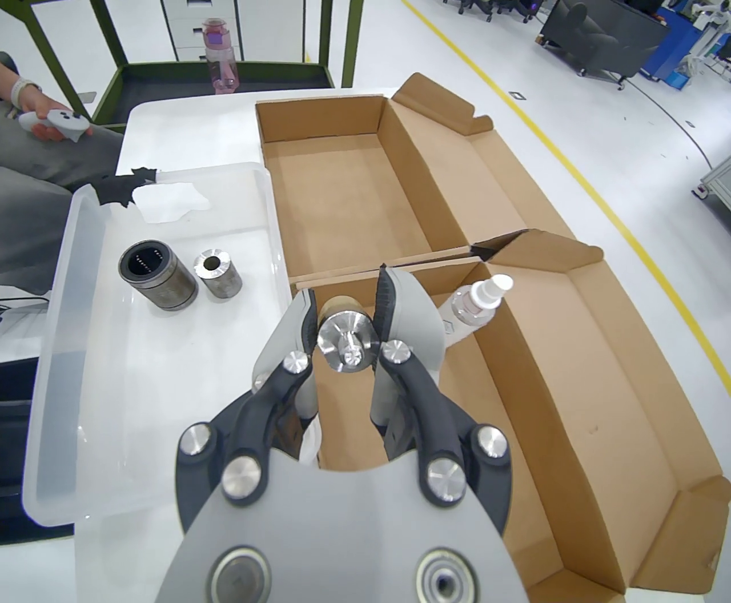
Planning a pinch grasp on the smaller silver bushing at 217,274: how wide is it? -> 3.5 cm.
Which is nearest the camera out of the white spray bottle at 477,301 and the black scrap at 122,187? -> The white spray bottle.
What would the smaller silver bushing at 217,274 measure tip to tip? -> 5.9 cm.
